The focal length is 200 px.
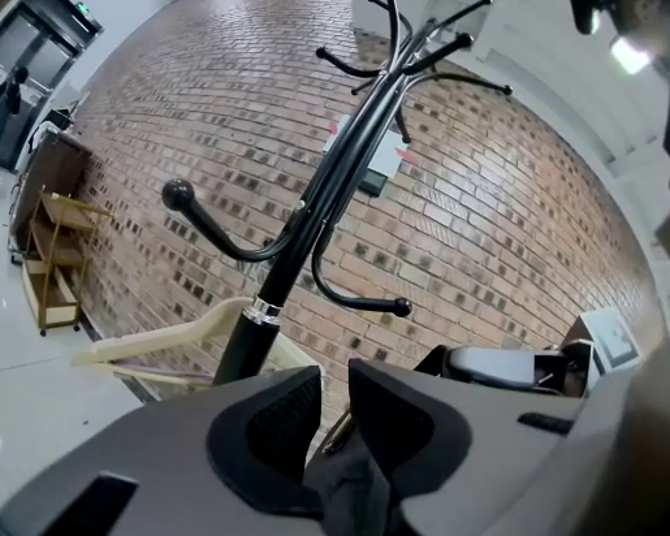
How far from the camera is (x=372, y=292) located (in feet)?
2.148

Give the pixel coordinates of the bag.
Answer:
[351, 493]

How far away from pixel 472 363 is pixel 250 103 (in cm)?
116.7

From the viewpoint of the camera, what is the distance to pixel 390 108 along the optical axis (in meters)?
0.228

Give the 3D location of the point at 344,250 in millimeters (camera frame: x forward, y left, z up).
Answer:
(667, -31, 60)

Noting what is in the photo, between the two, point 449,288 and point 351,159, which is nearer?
point 351,159

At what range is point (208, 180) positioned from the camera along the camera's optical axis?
0.702m

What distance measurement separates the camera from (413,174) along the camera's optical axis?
0.678 metres

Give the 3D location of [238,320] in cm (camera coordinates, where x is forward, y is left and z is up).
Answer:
(20.0, 10.7, -5.8)

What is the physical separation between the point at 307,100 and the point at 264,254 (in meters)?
0.911

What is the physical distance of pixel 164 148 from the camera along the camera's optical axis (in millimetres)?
728

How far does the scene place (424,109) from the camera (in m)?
0.698

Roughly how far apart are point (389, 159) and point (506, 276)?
65.2 cm

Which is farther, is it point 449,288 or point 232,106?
point 232,106

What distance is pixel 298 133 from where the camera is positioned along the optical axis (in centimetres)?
70.5

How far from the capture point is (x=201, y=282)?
0.672m

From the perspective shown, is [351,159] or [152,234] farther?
[152,234]

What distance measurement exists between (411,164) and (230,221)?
28.58 inches
